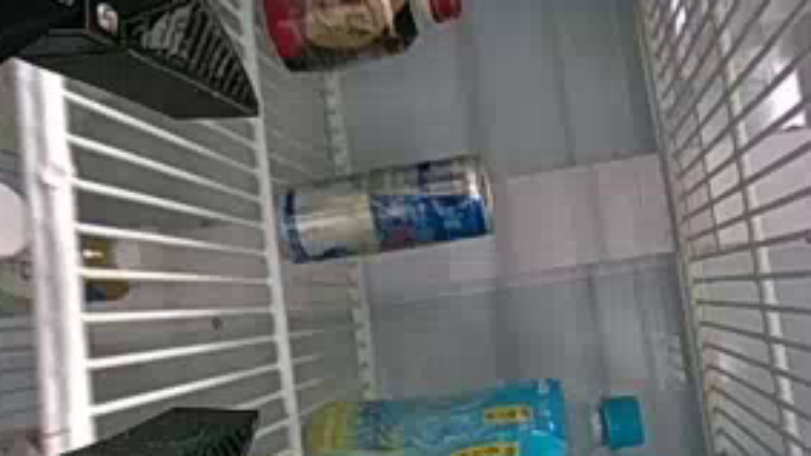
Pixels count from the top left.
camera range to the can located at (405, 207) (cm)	37.5
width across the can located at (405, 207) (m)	0.049
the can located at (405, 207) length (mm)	129
